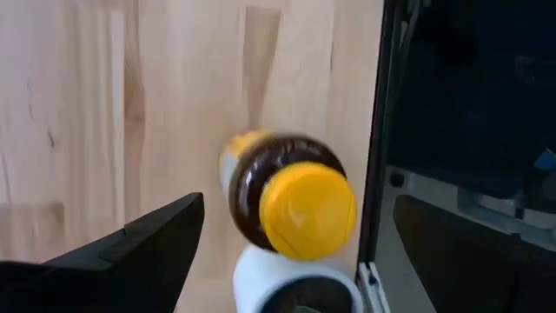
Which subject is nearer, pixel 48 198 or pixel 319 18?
pixel 48 198

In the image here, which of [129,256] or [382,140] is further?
[382,140]

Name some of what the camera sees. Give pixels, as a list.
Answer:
- amber bottle (279, 196)
- white pot (279, 283)

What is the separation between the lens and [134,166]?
23.4 cm

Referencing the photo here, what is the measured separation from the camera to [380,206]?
0.30 m

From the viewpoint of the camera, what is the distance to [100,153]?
8.90 inches

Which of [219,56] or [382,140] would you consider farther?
[382,140]

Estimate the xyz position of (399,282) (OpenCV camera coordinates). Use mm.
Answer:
(138, 142, 323)

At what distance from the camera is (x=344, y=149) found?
28.3 cm

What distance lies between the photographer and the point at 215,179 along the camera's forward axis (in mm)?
253

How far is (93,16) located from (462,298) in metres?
0.28

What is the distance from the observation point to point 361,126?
0.936ft

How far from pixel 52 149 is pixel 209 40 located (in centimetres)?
15.2

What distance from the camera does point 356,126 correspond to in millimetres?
284

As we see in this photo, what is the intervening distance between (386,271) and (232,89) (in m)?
0.26

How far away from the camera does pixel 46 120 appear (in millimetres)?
213

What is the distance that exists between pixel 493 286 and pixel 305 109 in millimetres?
218

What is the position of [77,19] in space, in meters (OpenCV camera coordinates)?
(-0.153, -0.106, 0.211)
